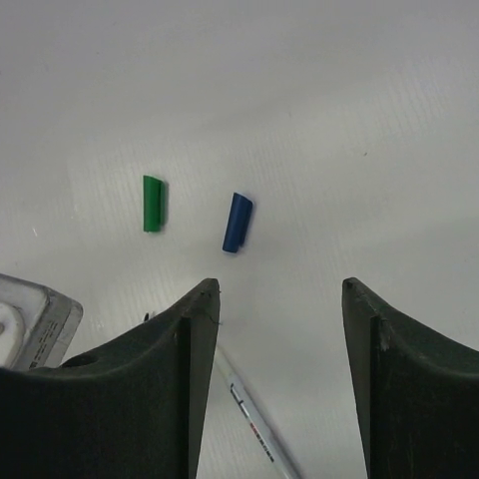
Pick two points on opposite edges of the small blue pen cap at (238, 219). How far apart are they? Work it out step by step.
Real span ≈ 3.9 cm
Endpoints: (232, 251), (243, 197)
Apparent span = √((243 − 232)² + (251 − 197)²) = 55 px
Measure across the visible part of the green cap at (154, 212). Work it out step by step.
Real span ≈ 4.0 cm
Endpoints: (154, 178), (154, 232)
Apparent span = 232 − 178 = 54 px
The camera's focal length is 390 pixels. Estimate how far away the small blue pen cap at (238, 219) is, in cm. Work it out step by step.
Depth = focal length × real span / apparent span = 390 × 3.9 / 55 = 27.7 cm
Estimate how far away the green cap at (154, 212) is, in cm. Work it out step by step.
Depth = focal length × real span / apparent span = 390 × 4.0 / 54 = 28.9 cm
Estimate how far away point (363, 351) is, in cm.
10.8
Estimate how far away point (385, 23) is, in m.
0.27
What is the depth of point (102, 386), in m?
0.05
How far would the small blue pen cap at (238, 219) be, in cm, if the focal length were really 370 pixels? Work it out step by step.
Depth = focal length × real span / apparent span = 370 × 3.9 / 55 = 26.2 cm
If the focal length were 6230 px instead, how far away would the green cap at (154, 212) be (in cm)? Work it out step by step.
Depth = focal length × real span / apparent span = 6230 × 4.0 / 54 = 461.5 cm
